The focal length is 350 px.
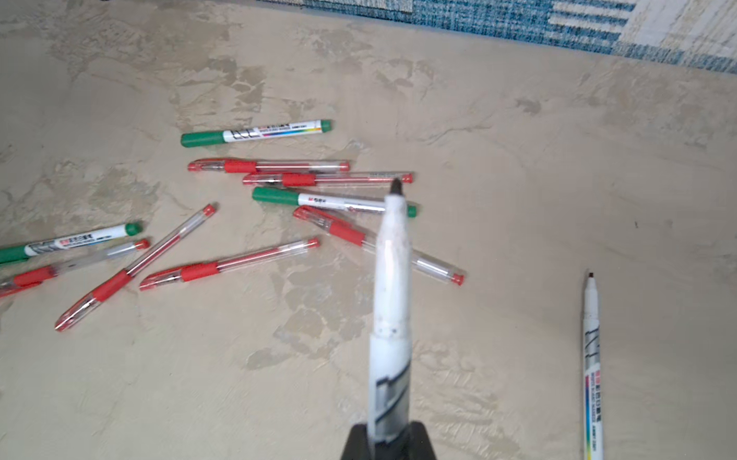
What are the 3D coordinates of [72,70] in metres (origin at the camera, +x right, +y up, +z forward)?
(-0.329, 0.165, 0.420)

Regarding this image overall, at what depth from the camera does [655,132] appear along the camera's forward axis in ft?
0.968

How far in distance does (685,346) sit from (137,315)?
1.363 feet

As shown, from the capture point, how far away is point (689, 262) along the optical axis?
0.252 metres

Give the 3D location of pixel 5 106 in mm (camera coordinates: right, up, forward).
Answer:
(-395, 125, 413)

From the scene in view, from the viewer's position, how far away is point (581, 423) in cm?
22.3

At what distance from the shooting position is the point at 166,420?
262 mm

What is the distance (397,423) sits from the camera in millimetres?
80

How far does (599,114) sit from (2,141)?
1.942ft

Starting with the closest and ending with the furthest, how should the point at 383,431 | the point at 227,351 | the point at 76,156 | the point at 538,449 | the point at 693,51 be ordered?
the point at 383,431 → the point at 538,449 → the point at 227,351 → the point at 693,51 → the point at 76,156

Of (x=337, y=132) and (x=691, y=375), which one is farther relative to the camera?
(x=337, y=132)

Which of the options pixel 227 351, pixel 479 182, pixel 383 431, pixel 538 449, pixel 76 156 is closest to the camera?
pixel 383 431

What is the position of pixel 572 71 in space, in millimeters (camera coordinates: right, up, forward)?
(192, 139, 329)

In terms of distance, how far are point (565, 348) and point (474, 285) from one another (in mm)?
75

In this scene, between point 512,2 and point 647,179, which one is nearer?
point 647,179

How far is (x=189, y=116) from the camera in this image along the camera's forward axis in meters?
0.371

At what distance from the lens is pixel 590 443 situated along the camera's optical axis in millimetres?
212

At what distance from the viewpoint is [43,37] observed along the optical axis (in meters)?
0.450

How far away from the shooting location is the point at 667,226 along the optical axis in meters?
0.264

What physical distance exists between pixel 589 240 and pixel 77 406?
0.412 metres

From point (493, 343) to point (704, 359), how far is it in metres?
0.142

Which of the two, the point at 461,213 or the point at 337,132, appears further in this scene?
the point at 337,132

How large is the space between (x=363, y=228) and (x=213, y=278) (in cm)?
13.0
